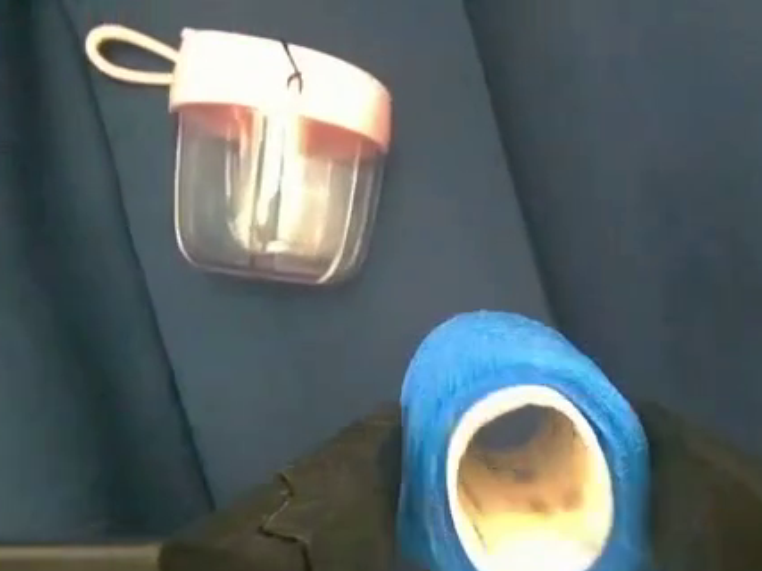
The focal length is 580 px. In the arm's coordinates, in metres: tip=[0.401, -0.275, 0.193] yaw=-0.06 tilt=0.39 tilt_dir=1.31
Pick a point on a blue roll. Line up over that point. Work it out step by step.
Blue roll: pixel (523, 466)
Going straight down, the gripper lands at: (451, 368)
Gap right in the image ≈ 0.002 m
Gap up in the image ≈ -0.009 m
Image right, in the arm's axes = (cos(yaw), sin(yaw)) = (cos(-0.06), sin(-0.06)) = (0.998, -0.060)
Image up, in the arm's axes = (-sin(yaw), cos(yaw)) = (0.060, 0.998)
Move = gap right · image right + gap up · image up = 0.002 · (0.998, -0.060) + (-0.009) · (0.060, 0.998) = (0.001, -0.009) m
Target = tip + move = (0.401, -0.275) + (0.001, -0.009) = (0.402, -0.284) m
Length of the move = √(0.001² + (-0.009)²) = 0.009 m
Lined up already (within 0.02 m)? 0.009 < 0.02, so yes
